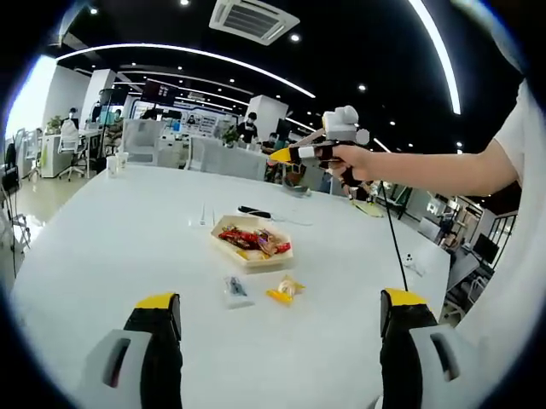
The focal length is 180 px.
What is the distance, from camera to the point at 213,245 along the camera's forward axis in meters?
0.41

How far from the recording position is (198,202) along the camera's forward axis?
0.63 m

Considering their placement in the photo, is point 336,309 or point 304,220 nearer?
point 336,309

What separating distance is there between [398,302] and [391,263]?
0.70 meters

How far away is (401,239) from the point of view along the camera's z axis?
3.460 feet

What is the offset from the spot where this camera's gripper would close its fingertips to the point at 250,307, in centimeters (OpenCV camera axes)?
(-4.4, 11.8, 15.4)

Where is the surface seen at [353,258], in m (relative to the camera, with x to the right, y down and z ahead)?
(0.266, 0.171, 0.576)

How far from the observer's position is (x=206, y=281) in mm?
301

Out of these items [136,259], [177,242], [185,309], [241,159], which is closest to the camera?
[185,309]

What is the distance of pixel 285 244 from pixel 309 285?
126mm

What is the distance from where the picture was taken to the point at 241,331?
0.742 feet

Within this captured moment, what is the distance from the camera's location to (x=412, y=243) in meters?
1.06

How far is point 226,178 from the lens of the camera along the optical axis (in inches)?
43.67

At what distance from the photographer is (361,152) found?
30.4 cm

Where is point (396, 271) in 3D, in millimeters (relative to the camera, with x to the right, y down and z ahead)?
(459, 238, 559)

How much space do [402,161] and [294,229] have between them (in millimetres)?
460

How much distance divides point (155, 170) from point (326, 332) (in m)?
1.04

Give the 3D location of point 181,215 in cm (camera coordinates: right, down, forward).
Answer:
(-29.2, 1.7, 49.7)

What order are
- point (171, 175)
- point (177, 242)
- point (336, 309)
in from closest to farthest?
point (336, 309) → point (177, 242) → point (171, 175)

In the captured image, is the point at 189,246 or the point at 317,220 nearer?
the point at 189,246

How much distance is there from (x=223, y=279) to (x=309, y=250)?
304 mm

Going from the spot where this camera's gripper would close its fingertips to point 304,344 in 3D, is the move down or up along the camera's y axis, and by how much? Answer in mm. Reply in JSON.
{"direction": "down", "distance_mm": 165}

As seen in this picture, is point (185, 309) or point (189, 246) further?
point (189, 246)

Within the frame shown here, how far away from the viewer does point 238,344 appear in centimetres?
20.1

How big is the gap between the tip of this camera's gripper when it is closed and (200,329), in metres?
0.18

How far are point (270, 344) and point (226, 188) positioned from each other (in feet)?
2.59

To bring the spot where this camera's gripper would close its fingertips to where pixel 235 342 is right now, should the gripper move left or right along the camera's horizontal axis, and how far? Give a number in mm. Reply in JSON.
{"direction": "left", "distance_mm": 58}
